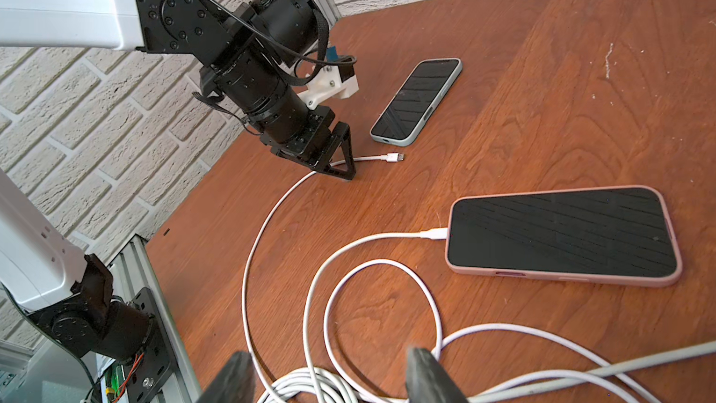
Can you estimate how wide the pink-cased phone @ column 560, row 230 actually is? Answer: 0.077 meters
